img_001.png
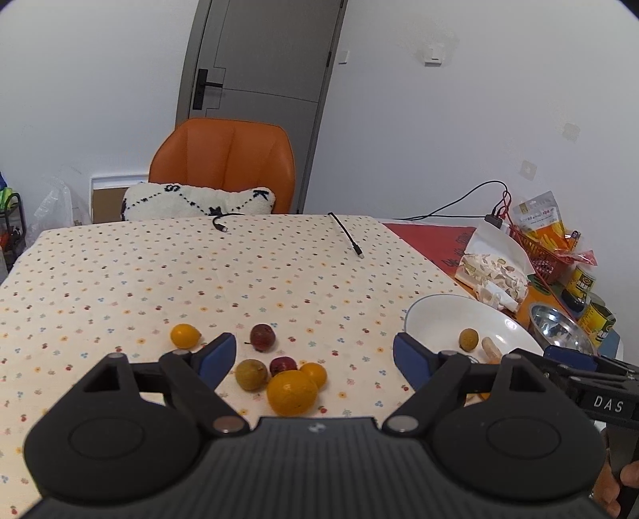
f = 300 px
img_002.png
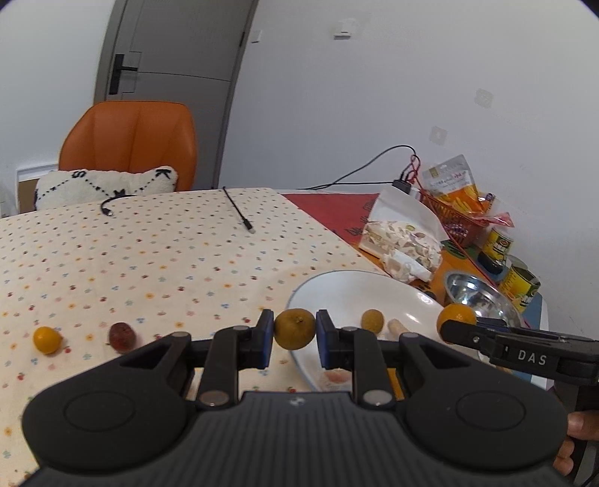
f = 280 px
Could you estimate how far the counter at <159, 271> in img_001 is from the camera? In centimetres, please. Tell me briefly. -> Maybe 34.6 centimetres.
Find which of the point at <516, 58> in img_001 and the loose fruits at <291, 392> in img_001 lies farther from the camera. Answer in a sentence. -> I think the point at <516, 58> in img_001.
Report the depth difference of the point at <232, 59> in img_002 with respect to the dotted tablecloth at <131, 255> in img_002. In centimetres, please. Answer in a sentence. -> Depth difference is 111.6 centimetres.
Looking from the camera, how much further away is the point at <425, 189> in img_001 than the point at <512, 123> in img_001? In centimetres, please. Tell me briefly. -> by 37.7 centimetres
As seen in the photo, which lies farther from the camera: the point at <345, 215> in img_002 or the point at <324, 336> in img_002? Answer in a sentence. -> My answer is the point at <345, 215> in img_002.
